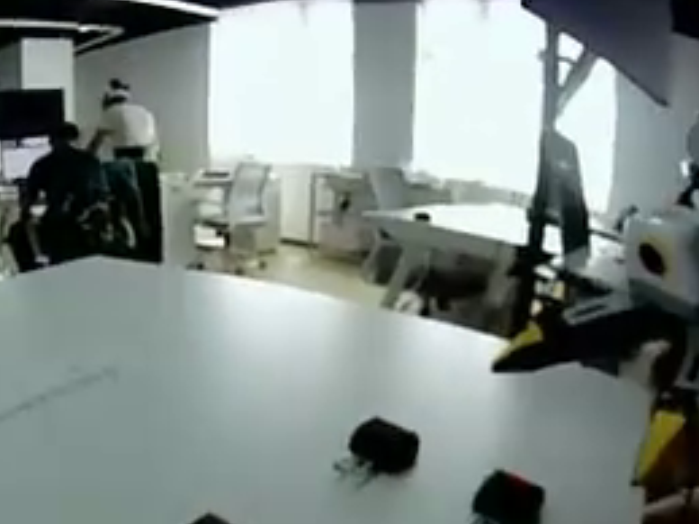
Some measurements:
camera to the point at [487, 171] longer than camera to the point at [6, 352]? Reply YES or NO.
YES
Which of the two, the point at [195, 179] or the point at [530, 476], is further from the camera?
the point at [195, 179]
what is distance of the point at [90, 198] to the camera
approximately 2.89 meters
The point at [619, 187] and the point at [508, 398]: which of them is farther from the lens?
the point at [619, 187]
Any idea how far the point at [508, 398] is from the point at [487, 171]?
approximately 4.17 meters
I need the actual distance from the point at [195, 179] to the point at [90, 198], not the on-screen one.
approximately 1.73 meters
